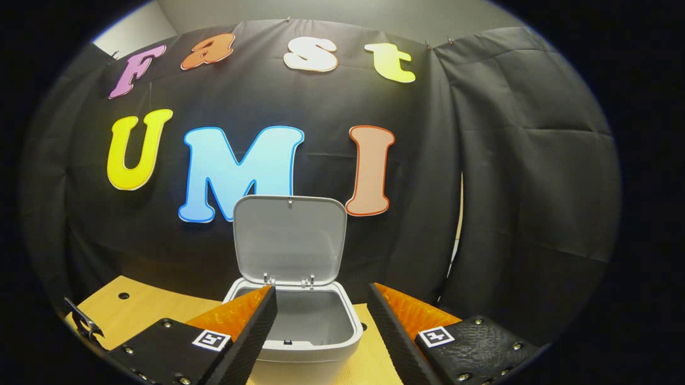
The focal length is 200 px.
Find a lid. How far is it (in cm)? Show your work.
Pixel: (288, 226)
Edge pixels: (234, 238), (343, 242)
Size in the image = sqrt((343 - 234)^2 + (242 - 238)^2) = 109 px
Real size: about 19.1 cm
Distance from the camera = focal length * real size / size in the image = 200 * 19.1 / 109 = 35.0 cm
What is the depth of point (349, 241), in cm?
61.4
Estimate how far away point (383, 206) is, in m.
0.603
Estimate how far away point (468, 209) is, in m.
0.524
